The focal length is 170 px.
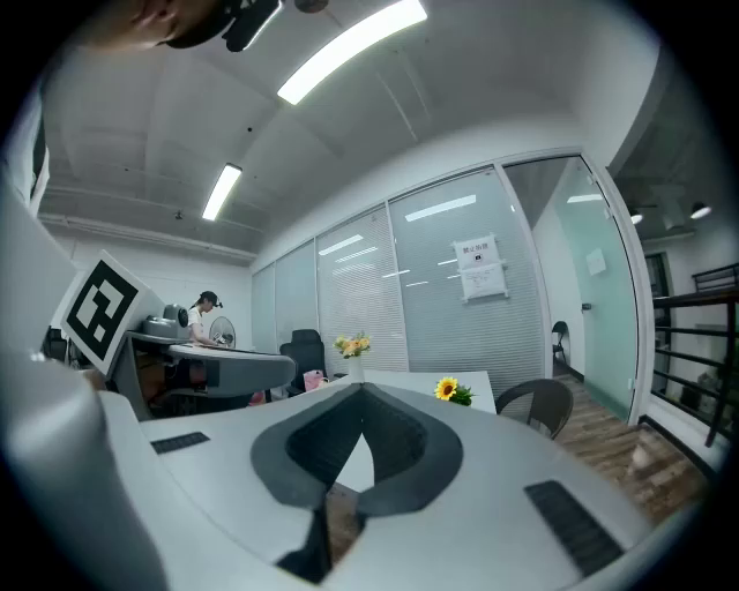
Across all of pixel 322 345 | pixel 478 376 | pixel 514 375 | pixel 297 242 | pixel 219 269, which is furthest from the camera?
pixel 219 269

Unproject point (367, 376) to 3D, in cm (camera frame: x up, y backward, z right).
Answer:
(-59.5, -120.9, 0.9)

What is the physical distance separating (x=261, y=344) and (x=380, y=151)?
3369 mm

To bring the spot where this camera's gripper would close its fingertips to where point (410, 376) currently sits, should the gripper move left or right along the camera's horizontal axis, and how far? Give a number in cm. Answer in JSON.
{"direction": "right", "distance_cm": 30.6}

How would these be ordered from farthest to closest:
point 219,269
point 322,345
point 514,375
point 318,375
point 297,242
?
point 219,269, point 297,242, point 322,345, point 318,375, point 514,375

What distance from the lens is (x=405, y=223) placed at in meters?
1.538

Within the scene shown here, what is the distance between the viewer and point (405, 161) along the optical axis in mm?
1575

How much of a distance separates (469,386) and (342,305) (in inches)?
53.91

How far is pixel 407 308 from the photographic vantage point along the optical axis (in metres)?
1.471

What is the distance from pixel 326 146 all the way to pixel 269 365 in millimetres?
2631

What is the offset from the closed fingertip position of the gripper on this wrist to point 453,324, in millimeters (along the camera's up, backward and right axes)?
(-174, -1154, 678)

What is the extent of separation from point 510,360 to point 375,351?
1114 millimetres

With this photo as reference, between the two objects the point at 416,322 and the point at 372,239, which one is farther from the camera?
the point at 372,239

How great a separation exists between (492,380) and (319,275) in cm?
200.9

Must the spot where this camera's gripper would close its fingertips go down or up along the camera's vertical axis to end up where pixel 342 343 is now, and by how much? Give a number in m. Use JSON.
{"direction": "down", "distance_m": 0.182}

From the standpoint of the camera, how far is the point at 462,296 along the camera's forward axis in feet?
4.084

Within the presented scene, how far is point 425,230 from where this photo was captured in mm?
1440

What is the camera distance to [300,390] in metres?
1.464

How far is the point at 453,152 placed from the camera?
131.8cm

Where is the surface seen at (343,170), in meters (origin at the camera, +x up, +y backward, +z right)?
(1.669, -2.015, -0.305)

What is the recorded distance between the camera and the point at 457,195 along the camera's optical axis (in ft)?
4.268

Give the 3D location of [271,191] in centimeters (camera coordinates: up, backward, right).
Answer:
(172.6, -241.4, -155.6)

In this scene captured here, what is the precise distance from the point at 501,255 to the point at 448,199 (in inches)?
26.36

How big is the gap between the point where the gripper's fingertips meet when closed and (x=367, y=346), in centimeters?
75.6

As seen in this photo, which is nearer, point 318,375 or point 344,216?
point 318,375

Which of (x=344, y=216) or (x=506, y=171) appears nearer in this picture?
(x=506, y=171)

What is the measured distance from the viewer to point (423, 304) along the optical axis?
1.403m
